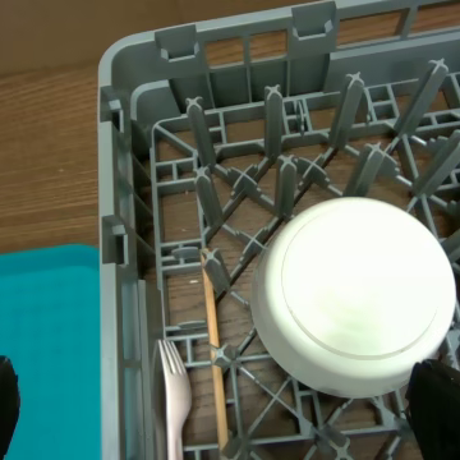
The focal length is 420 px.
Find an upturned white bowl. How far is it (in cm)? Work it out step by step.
Location: (360, 297)
Edges: (284, 368), (422, 224)
Apparent size = sqrt((422 - 284)^2 + (368 - 224)^2) = 199 px
Real size ≈ 10.9 cm
Distance from the camera = focal length * real size / apparent size = 420 * 10.9 / 199 = 23.0 cm
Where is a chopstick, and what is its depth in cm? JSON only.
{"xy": [215, 339], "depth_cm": 28.9}
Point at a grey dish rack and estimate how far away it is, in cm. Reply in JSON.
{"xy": [122, 192], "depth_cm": 26.7}
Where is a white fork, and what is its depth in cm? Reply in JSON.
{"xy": [175, 396], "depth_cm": 26.2}
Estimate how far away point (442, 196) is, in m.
0.314
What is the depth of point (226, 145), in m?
0.346
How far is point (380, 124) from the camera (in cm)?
33.0
